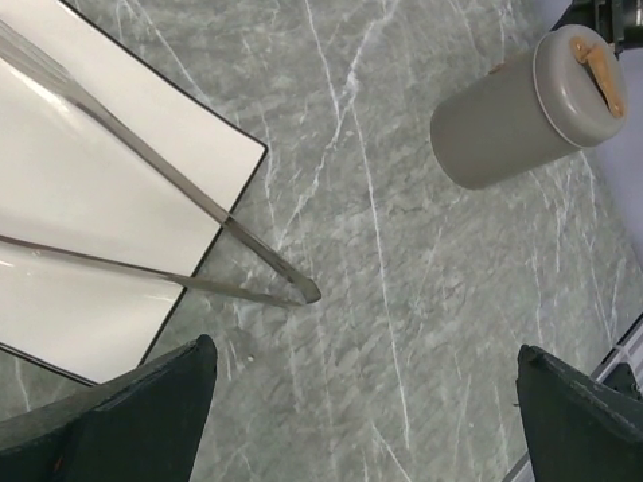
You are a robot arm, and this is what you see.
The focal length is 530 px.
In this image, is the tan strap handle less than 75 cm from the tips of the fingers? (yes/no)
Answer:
Yes
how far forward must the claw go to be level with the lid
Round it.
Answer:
That'd be 33 cm.
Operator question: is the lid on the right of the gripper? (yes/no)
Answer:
Yes
